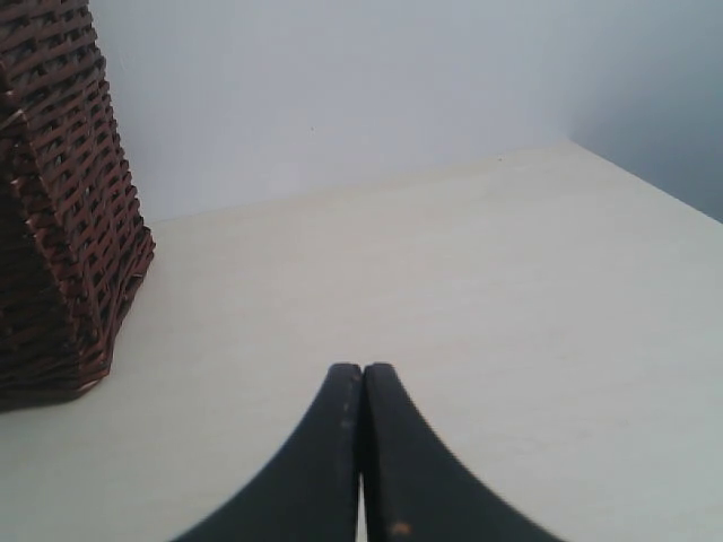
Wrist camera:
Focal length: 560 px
<question>Along the approach direction, how far is the basket at (55, 203) past the fingertips? Use a full sentence.</question>
<answer>The along-axis distance from the fingertips to the basket at (55, 203) works out to 25 cm.</answer>
<question>How far left or right should I steer the arm to line up with the basket at (55, 203)? Use a full sentence.</question>
<answer>Measured left/right from the fingertips, the basket at (55, 203) sits 19 cm left.</answer>
